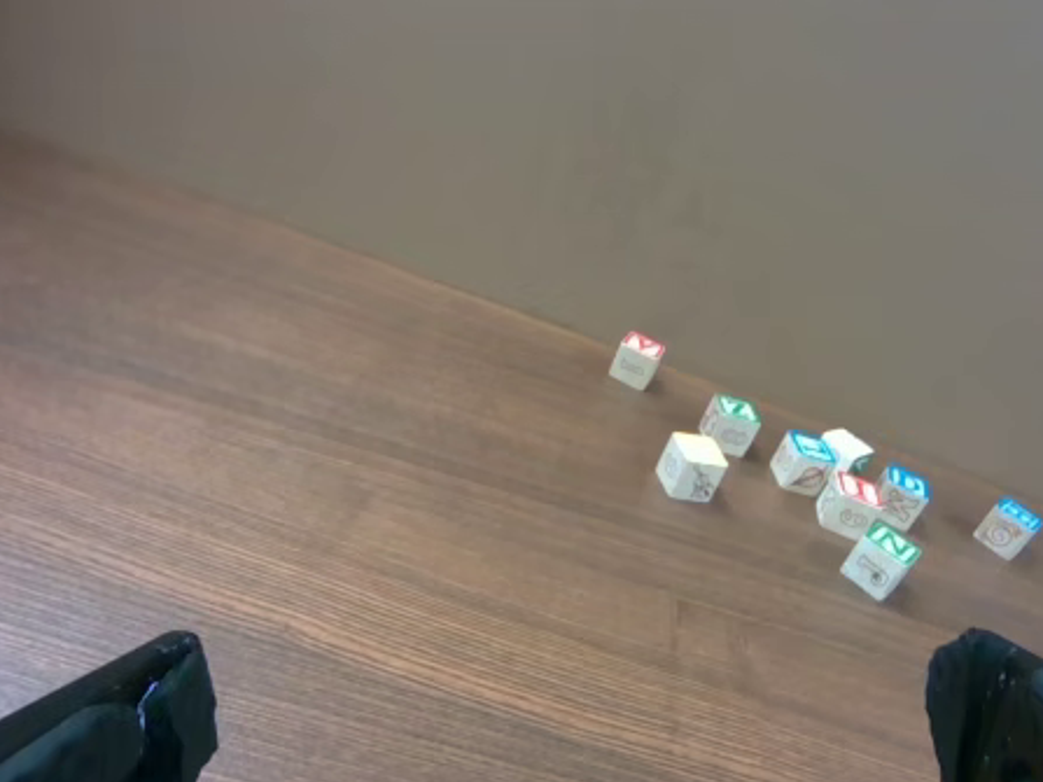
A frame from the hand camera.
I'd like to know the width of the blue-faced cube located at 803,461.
1.5 inches
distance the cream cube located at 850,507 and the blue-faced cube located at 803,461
1.8 inches
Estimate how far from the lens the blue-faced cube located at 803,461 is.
20.2 inches
